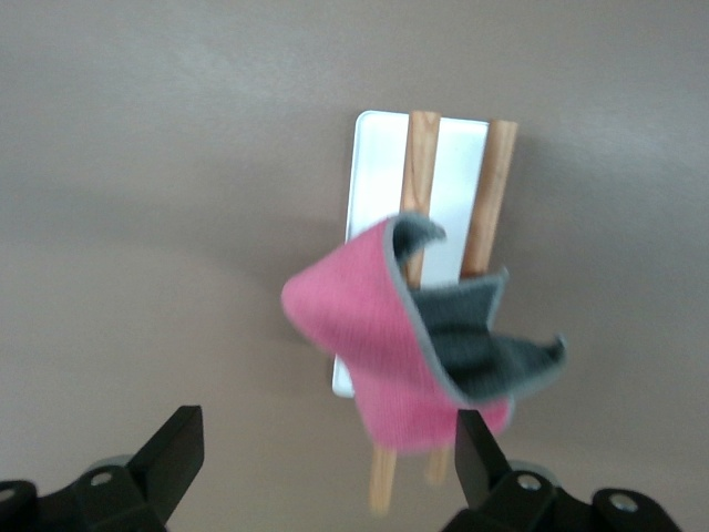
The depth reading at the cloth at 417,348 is 190 mm.
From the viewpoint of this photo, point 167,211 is 333 mm away.
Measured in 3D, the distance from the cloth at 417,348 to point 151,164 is 252 mm.
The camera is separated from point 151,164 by 322 mm.
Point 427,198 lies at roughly 213 mm from the camera.
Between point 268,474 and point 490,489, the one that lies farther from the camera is point 268,474.
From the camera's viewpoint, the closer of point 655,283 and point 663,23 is point 663,23.
